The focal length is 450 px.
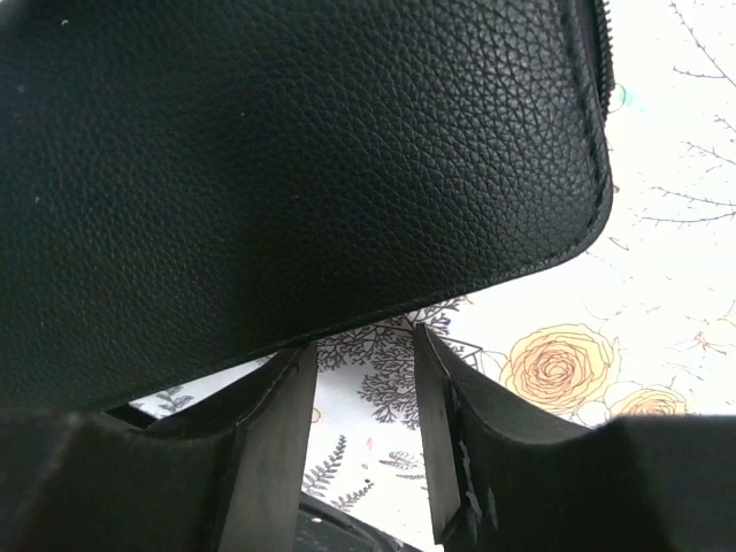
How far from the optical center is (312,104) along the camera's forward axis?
0.345ft

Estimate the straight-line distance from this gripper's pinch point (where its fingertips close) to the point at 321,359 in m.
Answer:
0.019

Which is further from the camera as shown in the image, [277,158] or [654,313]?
[654,313]

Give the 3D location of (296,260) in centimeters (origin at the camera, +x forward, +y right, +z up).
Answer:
(11.8, -1.9, 0.5)

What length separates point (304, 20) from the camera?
100mm

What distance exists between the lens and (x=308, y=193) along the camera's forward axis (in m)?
0.112

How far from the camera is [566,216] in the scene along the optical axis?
111 mm

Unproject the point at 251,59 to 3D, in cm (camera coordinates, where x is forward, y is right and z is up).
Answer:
(10.3, -2.7, 5.1)

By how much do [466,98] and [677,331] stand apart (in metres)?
0.109

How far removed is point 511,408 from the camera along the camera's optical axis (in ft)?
0.269

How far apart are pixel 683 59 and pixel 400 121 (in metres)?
0.075

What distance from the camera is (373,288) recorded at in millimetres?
119

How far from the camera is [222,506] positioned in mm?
59

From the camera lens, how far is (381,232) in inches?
4.49

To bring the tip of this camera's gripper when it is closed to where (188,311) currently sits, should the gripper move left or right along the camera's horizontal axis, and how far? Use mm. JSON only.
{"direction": "left", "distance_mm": 49}

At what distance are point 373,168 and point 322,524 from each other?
6.57 inches

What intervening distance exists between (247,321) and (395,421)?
0.245 ft

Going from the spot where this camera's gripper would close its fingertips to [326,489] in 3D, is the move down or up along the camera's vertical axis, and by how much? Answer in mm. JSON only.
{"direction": "down", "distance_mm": 68}

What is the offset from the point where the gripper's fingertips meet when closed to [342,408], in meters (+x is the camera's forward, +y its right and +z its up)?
(0.018, -0.008, -0.028)

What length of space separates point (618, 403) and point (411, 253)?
105 mm

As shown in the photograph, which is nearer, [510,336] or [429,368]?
[429,368]

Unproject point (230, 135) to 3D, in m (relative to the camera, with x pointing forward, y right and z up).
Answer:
(0.109, -0.033, 0.035)

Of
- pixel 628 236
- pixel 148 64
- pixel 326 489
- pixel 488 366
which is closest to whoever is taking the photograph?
pixel 148 64

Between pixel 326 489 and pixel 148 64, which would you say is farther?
pixel 326 489

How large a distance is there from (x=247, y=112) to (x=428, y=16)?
4.6 centimetres

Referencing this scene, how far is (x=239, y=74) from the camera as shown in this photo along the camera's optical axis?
0.105 m

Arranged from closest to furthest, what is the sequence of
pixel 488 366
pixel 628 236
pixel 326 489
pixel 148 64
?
pixel 148 64 → pixel 628 236 → pixel 488 366 → pixel 326 489
